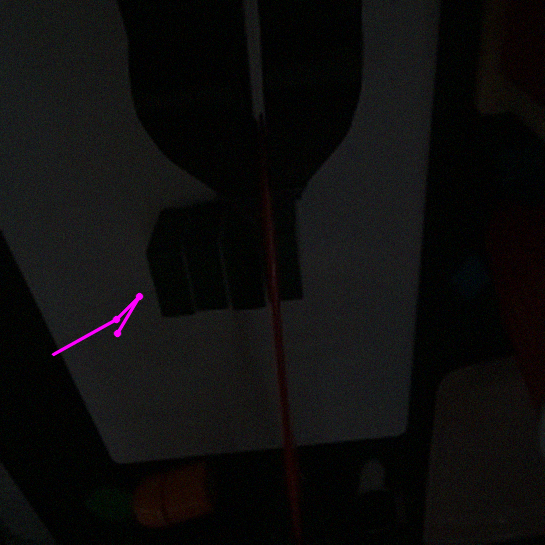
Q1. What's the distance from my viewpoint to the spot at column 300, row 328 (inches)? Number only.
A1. 11.1

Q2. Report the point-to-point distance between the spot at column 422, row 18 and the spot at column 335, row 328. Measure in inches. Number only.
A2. 6.3

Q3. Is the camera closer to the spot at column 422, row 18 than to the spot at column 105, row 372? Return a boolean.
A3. true

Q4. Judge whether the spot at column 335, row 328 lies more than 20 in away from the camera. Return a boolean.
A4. false

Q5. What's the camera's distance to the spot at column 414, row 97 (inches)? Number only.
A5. 8.1

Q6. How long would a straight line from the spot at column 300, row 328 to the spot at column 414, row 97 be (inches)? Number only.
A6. 5.5

